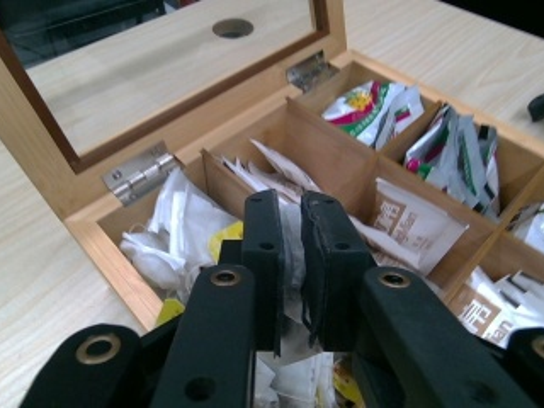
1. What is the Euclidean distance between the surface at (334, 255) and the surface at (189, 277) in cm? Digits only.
10.3
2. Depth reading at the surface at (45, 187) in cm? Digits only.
16.8
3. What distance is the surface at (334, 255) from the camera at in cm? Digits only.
8.0
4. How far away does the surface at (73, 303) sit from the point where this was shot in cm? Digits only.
22.7
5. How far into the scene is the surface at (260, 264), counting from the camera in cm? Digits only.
8.1
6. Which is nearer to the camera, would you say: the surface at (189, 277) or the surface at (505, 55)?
surface at (189, 277)
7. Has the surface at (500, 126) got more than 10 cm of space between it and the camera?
Yes
